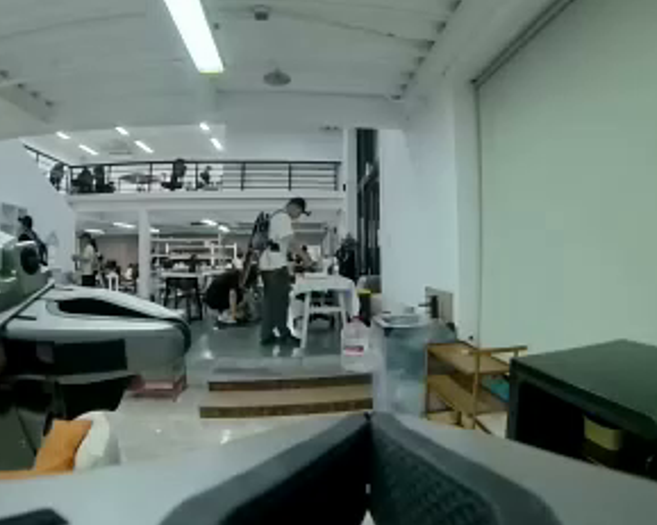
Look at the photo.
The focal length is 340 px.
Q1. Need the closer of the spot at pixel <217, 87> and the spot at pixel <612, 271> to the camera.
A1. the spot at pixel <612, 271>

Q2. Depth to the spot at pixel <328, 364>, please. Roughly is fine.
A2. approximately 3.5 m

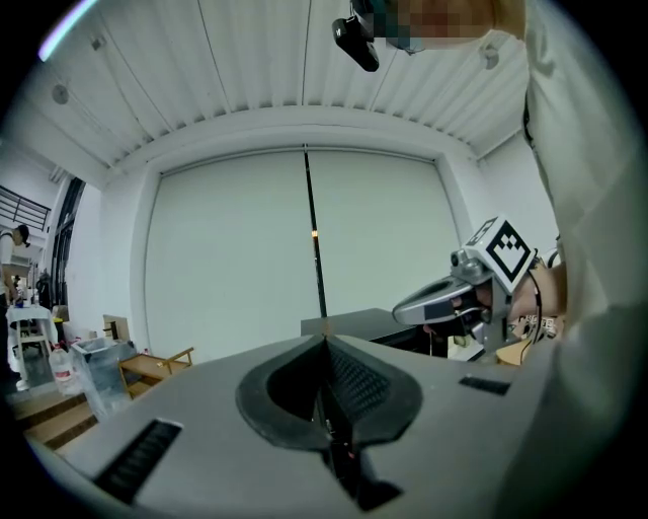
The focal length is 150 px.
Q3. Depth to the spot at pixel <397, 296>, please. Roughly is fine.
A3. approximately 1.4 m

